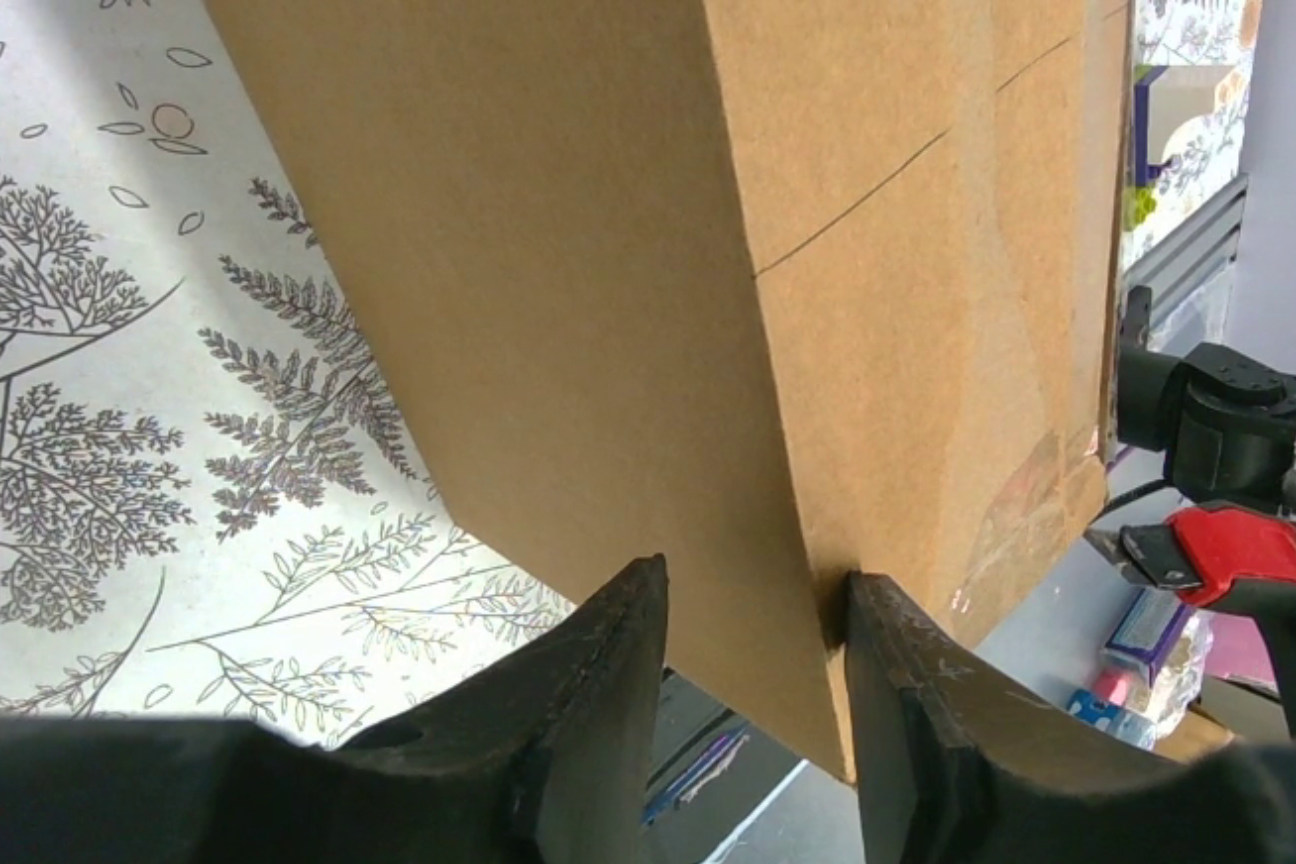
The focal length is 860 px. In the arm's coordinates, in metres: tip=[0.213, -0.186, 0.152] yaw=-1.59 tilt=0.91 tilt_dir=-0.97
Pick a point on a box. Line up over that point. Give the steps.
Box: pixel (716, 226)
Spot straight below the gripper: (741, 583)
Offset right in the picture ~ -0.016 m
Offset up in the picture ~ 0.064 m
Picture right, in the arm's axes = (cos(yaw), sin(yaw)) = (cos(-1.59), sin(-1.59)) = (-0.019, -1.000)
Picture up, in the arm's axes = (-sin(yaw), cos(yaw)) = (1.000, -0.019)
Move = offset right * picture right + offset up * picture up = -0.016 * (-0.019, -1.000) + 0.064 * (1.000, -0.019) = (0.064, 0.015) m
New position = tip + move = (0.213, -0.186) + (0.064, 0.015) = (0.277, -0.171) m
Distance to move = sqrt(0.064**2 + 0.015**2) = 0.066 m
Already lined up (within 0.02 m)? 0.066 >= 0.02, so no
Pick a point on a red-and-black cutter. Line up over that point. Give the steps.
Red-and-black cutter: pixel (1231, 555)
Spot straight below the gripper: (741, 583)
Offset right in the picture ~ 0.142 m
Offset up in the picture ~ -0.031 m, ignoring height (the point only appears above the landing spot because of the viewpoint)
Picture right, in the arm's axes = (cos(yaw), sin(yaw)) = (cos(-1.59), sin(-1.59)) = (-0.019, -1.000)
Picture up, in the arm's axes = (-sin(yaw), cos(yaw)) = (1.000, -0.019)
Move = offset right * picture right + offset up * picture up = 0.142 * (-0.019, -1.000) + (-0.031) * (1.000, -0.019) = (-0.034, -0.141) m
New position = tip + move = (0.213, -0.186) + (-0.034, -0.141) = (0.179, -0.327) m
Distance to move = sqrt((-0.034)**2 + (-0.141)**2) = 0.145 m
Already lined up (within 0.02 m)? 0.145 >= 0.02, so no
